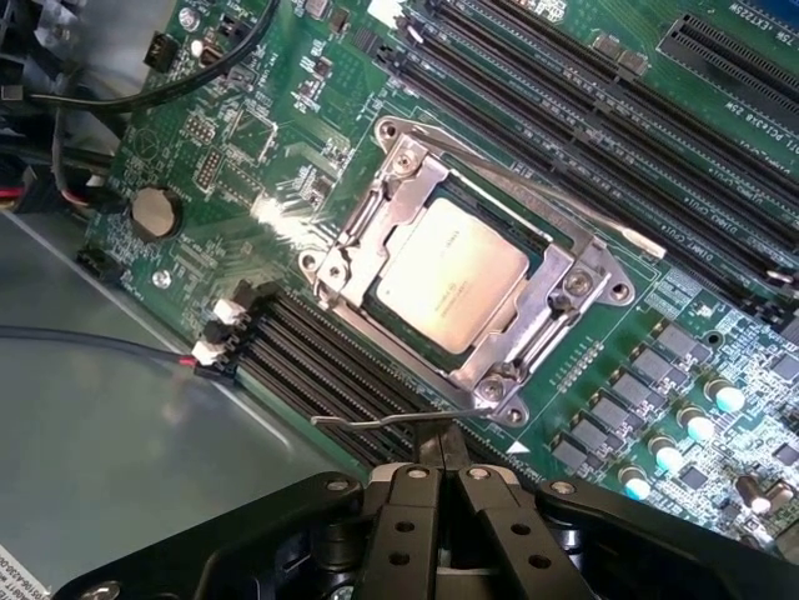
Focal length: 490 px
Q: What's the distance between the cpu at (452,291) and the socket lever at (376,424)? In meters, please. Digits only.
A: 0.062
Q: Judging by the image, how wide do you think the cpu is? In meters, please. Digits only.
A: 0.038
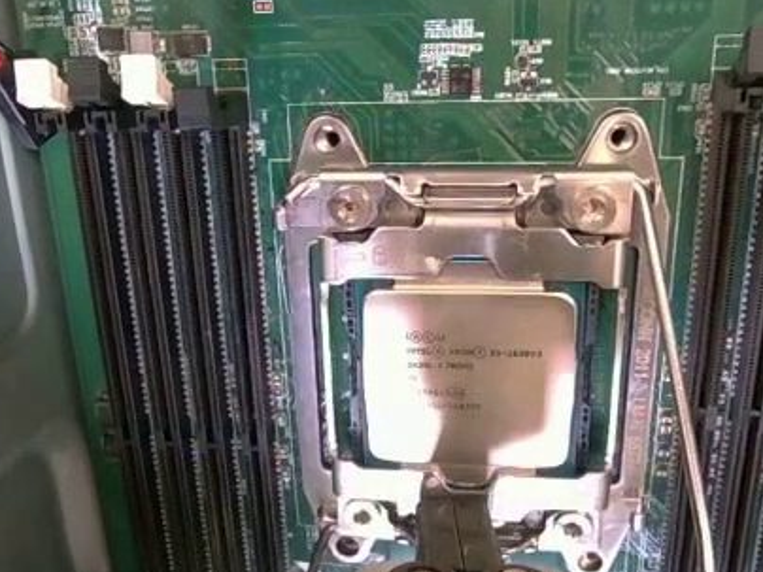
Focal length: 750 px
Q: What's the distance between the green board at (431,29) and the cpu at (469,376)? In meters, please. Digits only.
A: 0.067
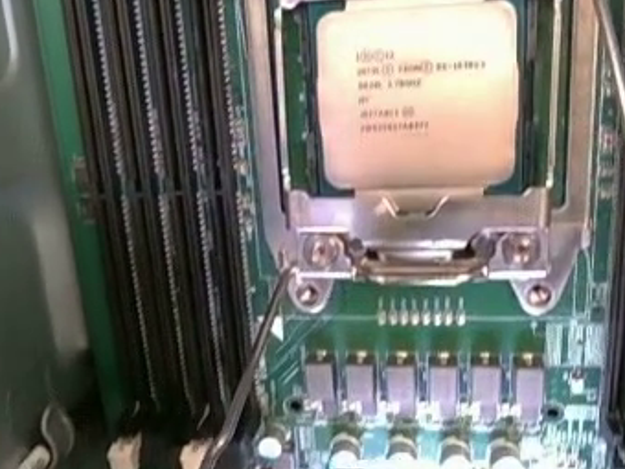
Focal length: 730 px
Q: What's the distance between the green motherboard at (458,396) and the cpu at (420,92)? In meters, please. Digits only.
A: 0.075
